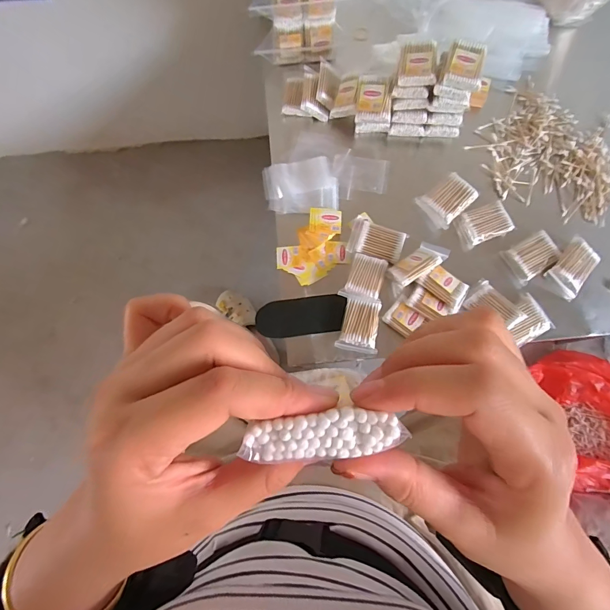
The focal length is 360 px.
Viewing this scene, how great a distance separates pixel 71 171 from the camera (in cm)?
112.8

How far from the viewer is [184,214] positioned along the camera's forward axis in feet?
3.81

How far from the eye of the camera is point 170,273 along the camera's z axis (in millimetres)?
1158

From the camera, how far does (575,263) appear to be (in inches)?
22.68

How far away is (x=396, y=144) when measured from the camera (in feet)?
2.21

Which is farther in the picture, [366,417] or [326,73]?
[326,73]

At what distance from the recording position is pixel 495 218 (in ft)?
1.98

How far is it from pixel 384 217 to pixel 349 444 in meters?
0.56

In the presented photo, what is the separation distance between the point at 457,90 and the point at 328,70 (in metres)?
0.23

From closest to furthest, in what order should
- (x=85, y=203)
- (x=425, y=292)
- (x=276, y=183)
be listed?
(x=425, y=292) < (x=276, y=183) < (x=85, y=203)

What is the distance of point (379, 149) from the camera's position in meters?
0.68

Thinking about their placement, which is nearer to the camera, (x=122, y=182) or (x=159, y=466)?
(x=159, y=466)

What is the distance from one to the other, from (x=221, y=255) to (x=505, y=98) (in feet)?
2.74

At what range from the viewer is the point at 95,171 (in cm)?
113.5

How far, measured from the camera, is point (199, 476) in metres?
0.15

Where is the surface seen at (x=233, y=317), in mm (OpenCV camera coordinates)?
(-194, 35, 982)

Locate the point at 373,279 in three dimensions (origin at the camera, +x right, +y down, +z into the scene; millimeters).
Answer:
(110, -41, 584)

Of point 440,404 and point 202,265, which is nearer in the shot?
point 440,404

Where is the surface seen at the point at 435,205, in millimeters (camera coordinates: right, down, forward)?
(214, -163, 597)

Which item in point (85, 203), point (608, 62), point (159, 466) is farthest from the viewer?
point (85, 203)

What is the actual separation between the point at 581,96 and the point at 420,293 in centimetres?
82.7

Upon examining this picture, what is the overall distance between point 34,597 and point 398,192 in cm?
65.3

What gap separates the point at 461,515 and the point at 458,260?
1.764ft
